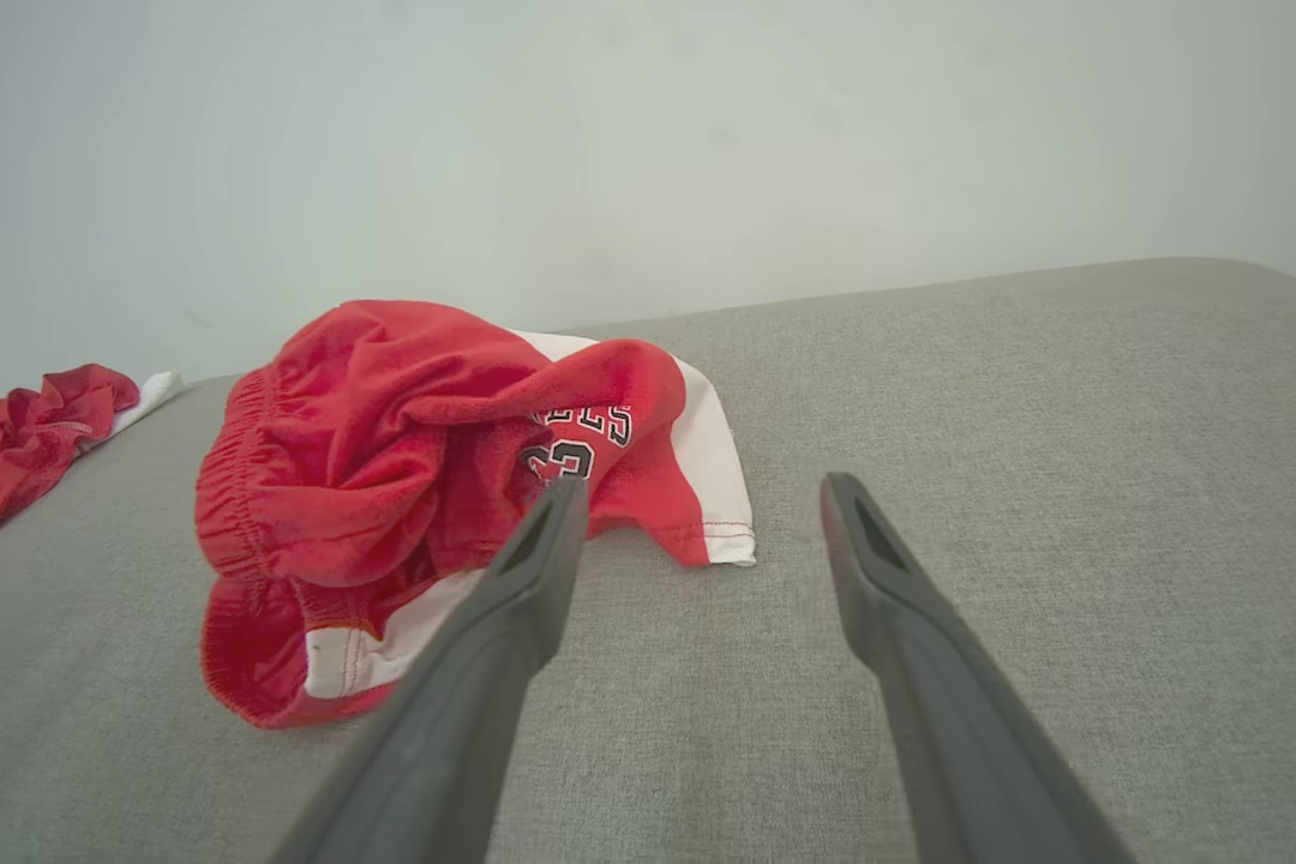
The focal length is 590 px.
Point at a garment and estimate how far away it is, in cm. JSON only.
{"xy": [406, 427], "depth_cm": 21.4}
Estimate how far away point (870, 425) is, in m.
0.300
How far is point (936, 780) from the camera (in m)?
0.064
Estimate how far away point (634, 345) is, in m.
0.243
